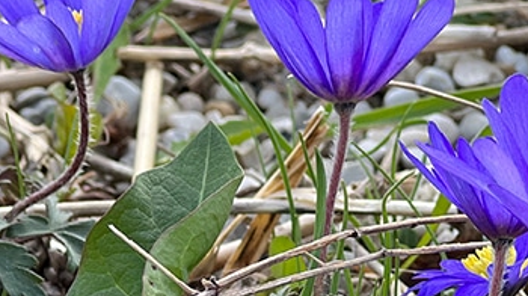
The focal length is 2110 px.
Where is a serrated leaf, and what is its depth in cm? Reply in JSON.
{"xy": [159, 230], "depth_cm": 29.9}
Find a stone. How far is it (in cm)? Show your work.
Position in the image: (475, 71)
Endpoints: (453, 70), (503, 73)
Span in the image = √((503 - 453)² + (73 - 70)²) = 50 px
Actual span ≈ 1.0 cm
Distance = focal length · actual span / span in the image = 2110 · 1.0 / 50 = 42.2 cm
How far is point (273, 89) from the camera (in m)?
0.448
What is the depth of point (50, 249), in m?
0.350
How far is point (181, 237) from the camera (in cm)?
29.2
